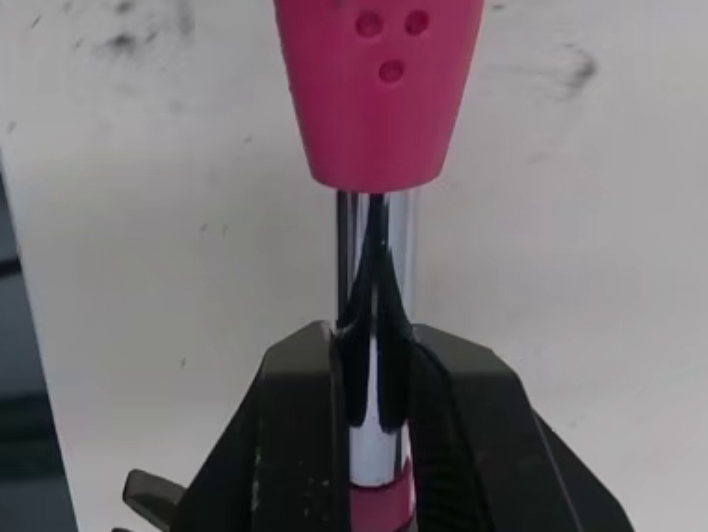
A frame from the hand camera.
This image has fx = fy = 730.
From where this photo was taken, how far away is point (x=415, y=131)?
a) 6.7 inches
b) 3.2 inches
b

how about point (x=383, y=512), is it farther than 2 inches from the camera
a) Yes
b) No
a

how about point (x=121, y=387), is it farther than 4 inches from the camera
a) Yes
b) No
a

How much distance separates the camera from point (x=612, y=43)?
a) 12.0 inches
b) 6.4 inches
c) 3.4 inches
b

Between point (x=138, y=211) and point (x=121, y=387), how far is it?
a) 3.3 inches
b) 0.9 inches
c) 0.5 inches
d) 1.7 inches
d

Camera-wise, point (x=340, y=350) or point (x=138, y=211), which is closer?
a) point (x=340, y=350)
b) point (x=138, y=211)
a

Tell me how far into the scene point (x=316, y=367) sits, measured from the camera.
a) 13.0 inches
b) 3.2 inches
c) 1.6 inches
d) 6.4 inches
b

